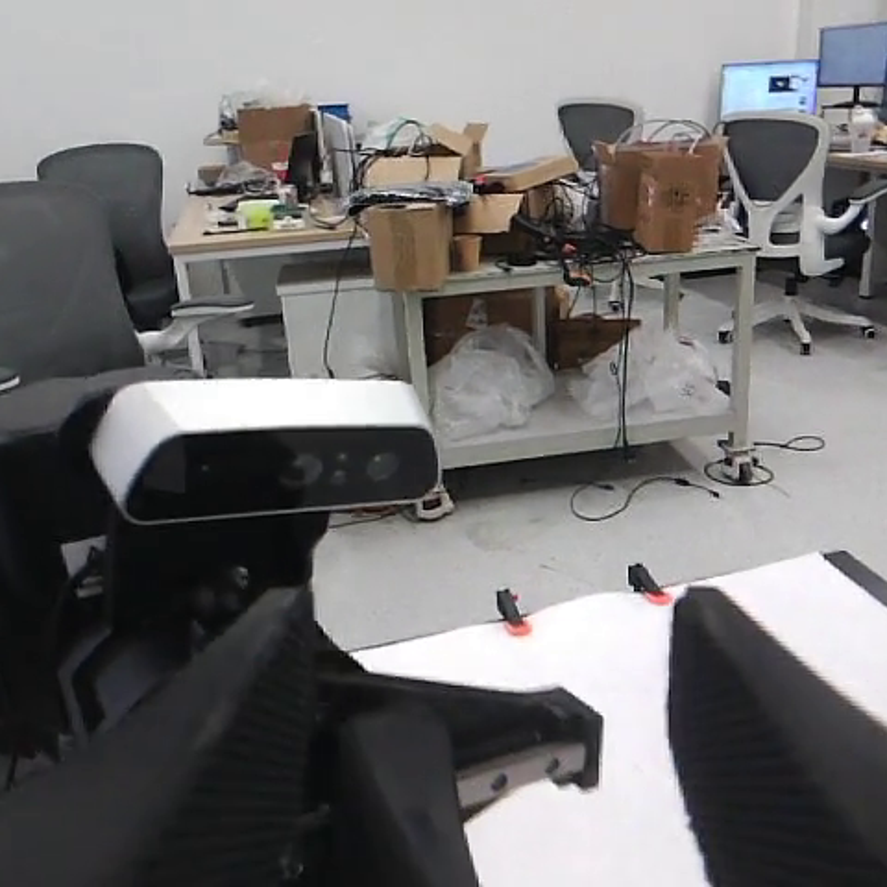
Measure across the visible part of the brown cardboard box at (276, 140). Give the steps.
Real span ≈ 19.2 cm
Opposite edges: (276, 108), (276, 161)
Span in the image = 161 - 108 = 53 px
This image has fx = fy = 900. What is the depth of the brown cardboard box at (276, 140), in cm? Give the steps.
Distance from the camera = focal length * real span / span in the image = 900 * 19.2 / 53 = 326.0 cm
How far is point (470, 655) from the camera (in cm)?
72.4
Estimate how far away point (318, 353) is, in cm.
274.5
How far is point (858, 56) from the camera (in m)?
3.74
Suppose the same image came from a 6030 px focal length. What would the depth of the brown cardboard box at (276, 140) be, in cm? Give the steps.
Distance from the camera = focal length * real span / span in the image = 6030 * 19.2 / 53 = 2184.5 cm
